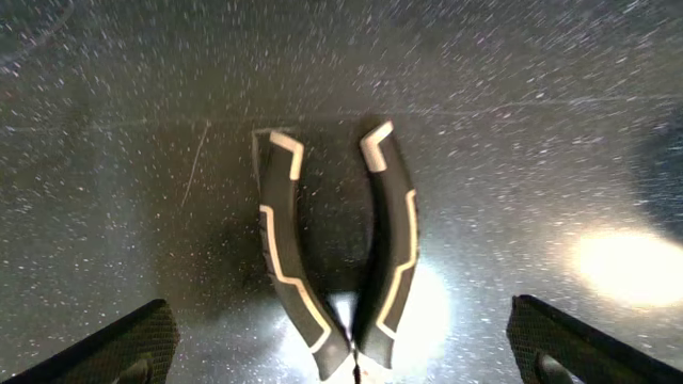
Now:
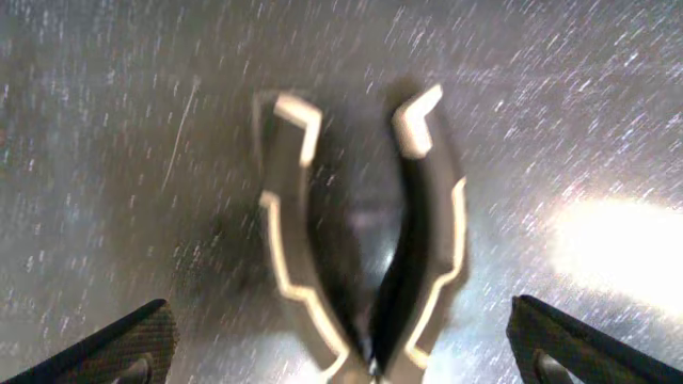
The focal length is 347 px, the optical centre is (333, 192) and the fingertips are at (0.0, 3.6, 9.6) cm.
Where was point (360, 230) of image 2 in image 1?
[338, 232]
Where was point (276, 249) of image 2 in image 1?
[272, 247]
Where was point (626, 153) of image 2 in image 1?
[544, 167]
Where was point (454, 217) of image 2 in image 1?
[409, 218]
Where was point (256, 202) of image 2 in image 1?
[256, 212]
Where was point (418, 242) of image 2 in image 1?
[383, 239]
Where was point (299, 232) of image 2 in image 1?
[289, 233]
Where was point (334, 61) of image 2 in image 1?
[313, 105]
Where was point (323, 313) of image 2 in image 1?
[309, 296]
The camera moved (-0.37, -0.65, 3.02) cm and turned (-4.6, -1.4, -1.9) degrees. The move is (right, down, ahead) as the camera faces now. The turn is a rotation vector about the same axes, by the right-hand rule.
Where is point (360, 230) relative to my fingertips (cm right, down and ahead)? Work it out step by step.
Same point in image 1: (338, 232)
Lens distortion: small
With the camera's turn undone = (338, 232) rotated by (4.6, 1.4, 1.9) degrees = (346, 204)
Shift in y = 204 - 230 = -26 px
Pixels from centre = 204 - 192 = 12 px
Depth = (focal length · move down - pixels from centre · move ahead) / shift = (347 · (-0.65) - 12 · 3.02) / (-26) = (-225.55 - 36.24) / (-26) = -261.79 / (-26) = 10.1 cm
Right of the camera = (x - centre x) · depth / focal length = (360 - 333) · 10.1 / 347 = 0.8 cm
Down from the camera = (y - centre y) · depth / focal length = (230 - 192) · 10.1 / 347 = 1.1 cm
Offset = (right, down, depth) - fingertips = (0.8, 1.1, 10.1) - (0.0, 3.6, 9.6) = (0.8, -2.5, 0.5) cm
Between the fingers? no
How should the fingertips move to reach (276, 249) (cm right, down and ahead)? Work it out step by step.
Same point in image 1: (272, 247)
Lens distortion: small
With the camera's turn undone = (272, 247) rotated by (4.6, 1.4, 1.9) degrees = (280, 217)
Shift in y = 217 - 249 = -32 px
Pixels from centre = 217 - 192 = 25 px
Depth = (focal length · move down - pixels from centre · move ahead) / shift = (347 · (-0.65) - 25 · 3.02) / (-32) = (-225.55 - 75.5) / (-32) = -301.05 / (-32) = 9.4 cm
Right of the camera = (x - centre x) · depth / focal length = (276 - 333) · 9.4 / 347 = -1.5 cm
Down from the camera = (y - centre y) · depth / focal length = (249 - 192) · 9.4 / 347 = 1.5 cm
Offset = (right, down, depth) - fingertips = (-1.5, 1.5, 9.4) - (0.0, 3.6, 9.6) = (-1.5, -2.1, -0.2) cm
Between the fingers? no
